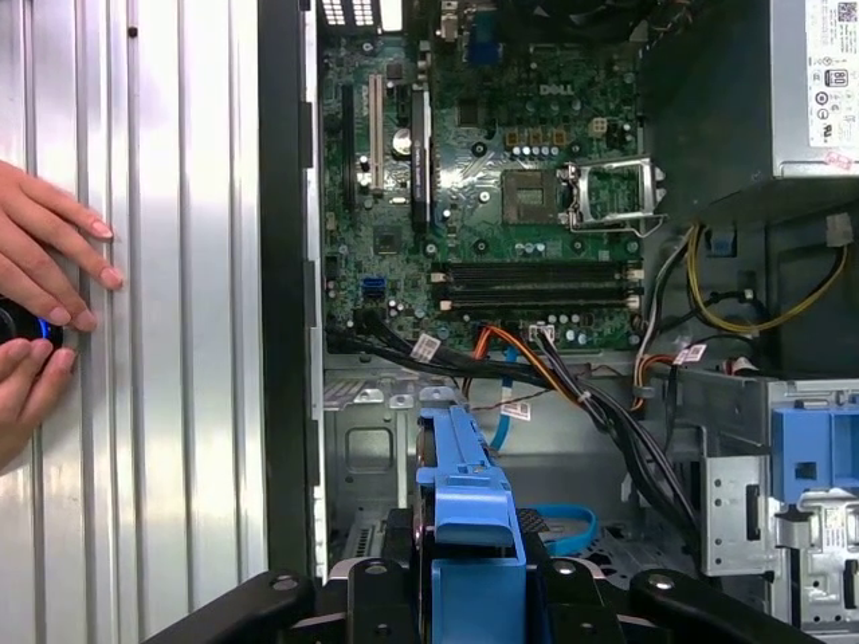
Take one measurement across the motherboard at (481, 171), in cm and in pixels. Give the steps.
Real size ≈ 20.1 cm
Edge pixels: (481, 65), (481, 324)
Size in the image = 324 − 65 = 259 px
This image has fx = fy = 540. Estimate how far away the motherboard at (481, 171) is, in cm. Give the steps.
Depth = focal length × real size ÷ size in the image = 540 × 20.1 ÷ 259 = 41.9 cm
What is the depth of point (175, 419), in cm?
42.0
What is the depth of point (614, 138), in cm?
41.1
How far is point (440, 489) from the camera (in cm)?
13.2
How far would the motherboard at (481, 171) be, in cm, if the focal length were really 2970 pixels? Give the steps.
Depth = focal length × real size ÷ size in the image = 2970 × 20.1 ÷ 259 = 230.5 cm
